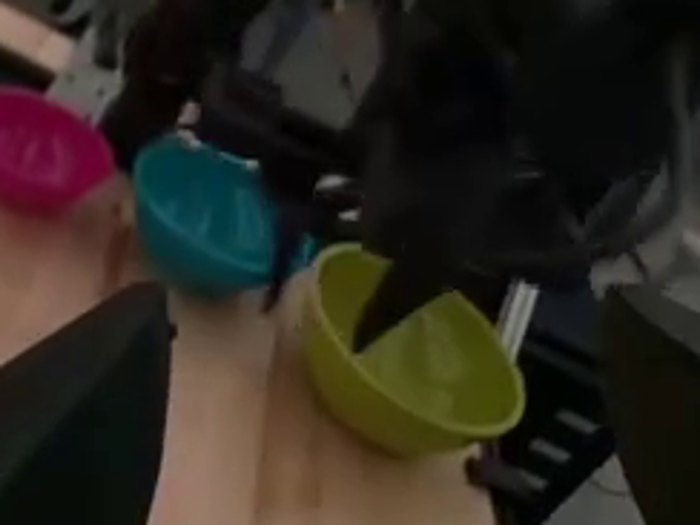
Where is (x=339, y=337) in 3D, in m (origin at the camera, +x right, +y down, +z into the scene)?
(-0.009, 0.057, 0.744)

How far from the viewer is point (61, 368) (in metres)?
0.081

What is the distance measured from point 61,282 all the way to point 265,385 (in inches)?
6.59

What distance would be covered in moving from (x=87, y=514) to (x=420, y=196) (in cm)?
27.0

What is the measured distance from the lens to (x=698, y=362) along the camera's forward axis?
0.287ft

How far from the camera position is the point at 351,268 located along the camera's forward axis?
0.752 metres

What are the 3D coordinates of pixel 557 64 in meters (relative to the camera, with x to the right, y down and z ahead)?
(0.064, -0.061, 0.285)

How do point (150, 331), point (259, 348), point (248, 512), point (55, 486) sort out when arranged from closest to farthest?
point (55, 486) → point (150, 331) → point (248, 512) → point (259, 348)

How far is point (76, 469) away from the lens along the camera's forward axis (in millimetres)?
74

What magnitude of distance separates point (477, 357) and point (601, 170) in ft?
1.565

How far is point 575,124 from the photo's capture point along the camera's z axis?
301 mm

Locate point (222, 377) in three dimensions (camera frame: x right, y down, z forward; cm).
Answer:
(-9.3, 8.2, 68.3)

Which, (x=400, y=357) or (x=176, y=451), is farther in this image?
(x=400, y=357)

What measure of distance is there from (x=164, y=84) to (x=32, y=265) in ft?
0.607

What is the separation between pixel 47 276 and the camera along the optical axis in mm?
656

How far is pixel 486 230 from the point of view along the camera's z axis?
0.334m

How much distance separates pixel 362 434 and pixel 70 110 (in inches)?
13.42

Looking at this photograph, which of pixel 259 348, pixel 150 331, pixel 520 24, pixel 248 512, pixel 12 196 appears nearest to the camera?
pixel 150 331

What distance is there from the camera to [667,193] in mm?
325

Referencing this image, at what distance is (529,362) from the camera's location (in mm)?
931

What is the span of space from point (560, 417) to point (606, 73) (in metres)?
0.707

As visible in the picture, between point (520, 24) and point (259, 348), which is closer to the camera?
point (520, 24)

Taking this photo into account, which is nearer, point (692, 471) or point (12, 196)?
point (692, 471)
